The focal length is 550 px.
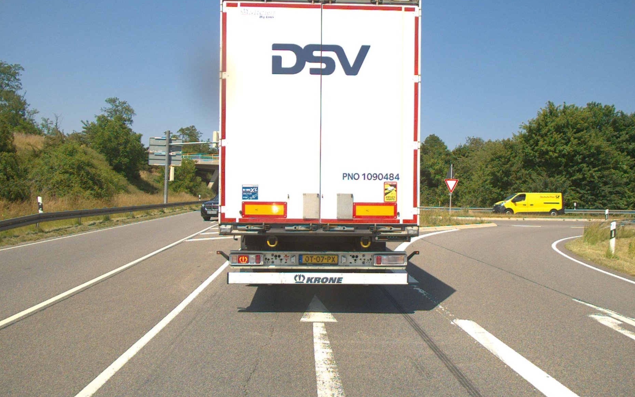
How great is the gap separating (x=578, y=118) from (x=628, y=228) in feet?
91.1

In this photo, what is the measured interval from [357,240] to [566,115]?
4845 centimetres

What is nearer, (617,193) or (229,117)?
(229,117)

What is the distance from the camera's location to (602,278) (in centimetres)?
1135

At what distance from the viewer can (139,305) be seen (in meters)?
7.61

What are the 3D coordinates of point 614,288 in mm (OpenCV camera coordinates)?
(5357, 1551, 9948)

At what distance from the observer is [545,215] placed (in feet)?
129

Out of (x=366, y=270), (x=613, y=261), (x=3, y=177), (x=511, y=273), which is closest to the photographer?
(x=366, y=270)

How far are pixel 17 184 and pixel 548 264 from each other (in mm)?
24792

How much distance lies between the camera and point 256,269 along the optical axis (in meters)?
9.26

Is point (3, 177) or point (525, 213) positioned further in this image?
point (525, 213)

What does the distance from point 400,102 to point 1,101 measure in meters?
80.1

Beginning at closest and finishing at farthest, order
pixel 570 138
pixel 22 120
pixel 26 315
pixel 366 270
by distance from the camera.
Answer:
1. pixel 26 315
2. pixel 366 270
3. pixel 570 138
4. pixel 22 120

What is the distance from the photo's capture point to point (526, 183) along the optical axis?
178 ft

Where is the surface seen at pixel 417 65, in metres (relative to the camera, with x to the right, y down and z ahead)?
(1.28, -1.63, 7.11)

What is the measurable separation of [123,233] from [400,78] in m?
16.2

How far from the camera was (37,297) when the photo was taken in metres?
8.17

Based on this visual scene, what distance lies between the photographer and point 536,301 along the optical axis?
8.30m

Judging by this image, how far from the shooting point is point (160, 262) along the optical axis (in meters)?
12.4

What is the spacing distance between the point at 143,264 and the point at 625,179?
5035 centimetres

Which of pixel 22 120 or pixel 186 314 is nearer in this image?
pixel 186 314

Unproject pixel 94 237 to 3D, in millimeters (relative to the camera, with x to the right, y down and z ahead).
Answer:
(-7618, 1274, 18924)

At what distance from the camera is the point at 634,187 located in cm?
5078
